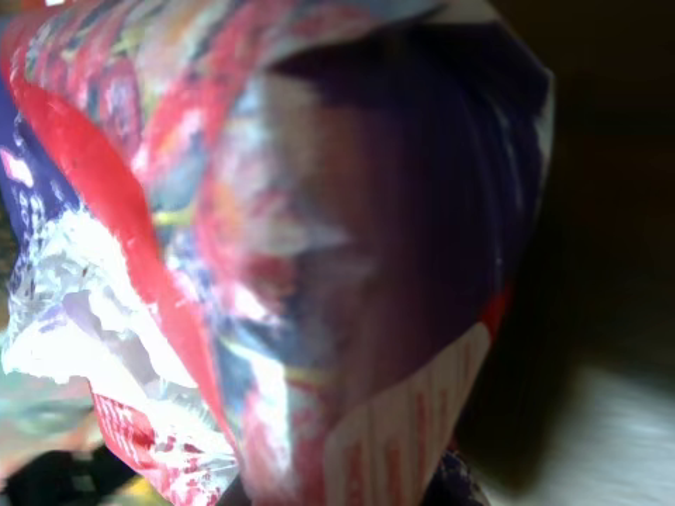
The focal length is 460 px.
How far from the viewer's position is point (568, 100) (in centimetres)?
6.2

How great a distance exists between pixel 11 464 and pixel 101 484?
78.7 cm

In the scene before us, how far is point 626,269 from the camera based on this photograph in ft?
0.21

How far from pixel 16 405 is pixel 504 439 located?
4.342 feet

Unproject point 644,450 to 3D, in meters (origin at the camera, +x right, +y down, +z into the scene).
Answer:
(0.050, 0.032, 0.075)

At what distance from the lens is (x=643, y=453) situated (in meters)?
0.07

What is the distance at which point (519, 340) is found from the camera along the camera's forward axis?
3.35 inches

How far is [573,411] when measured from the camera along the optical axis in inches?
3.24

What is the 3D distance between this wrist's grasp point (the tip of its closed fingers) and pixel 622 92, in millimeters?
77

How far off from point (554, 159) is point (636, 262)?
0.059 ft

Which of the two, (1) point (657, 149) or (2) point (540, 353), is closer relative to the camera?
(1) point (657, 149)

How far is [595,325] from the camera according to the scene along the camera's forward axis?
72 millimetres

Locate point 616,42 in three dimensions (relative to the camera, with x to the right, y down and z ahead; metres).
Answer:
(0.033, -0.025, 0.055)

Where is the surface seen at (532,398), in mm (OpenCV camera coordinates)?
(37, 28, 88)

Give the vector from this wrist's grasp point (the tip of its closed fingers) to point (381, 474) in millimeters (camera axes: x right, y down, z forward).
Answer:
(9, -6, -36)

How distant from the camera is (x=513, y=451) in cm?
9.8

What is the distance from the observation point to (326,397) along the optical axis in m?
0.06

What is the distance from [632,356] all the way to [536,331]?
15 millimetres

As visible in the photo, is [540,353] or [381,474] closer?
[381,474]

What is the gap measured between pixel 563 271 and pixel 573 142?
2.1 cm

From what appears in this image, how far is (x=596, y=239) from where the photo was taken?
0.219 feet

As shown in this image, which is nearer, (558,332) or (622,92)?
(622,92)
